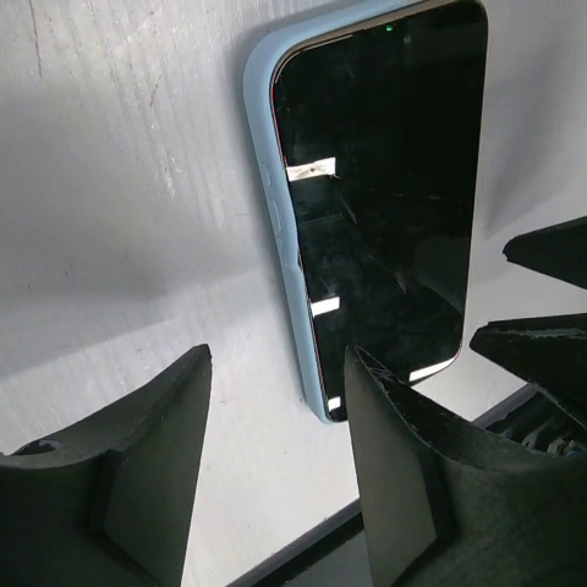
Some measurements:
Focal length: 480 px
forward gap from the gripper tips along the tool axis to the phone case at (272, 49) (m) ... 0.05
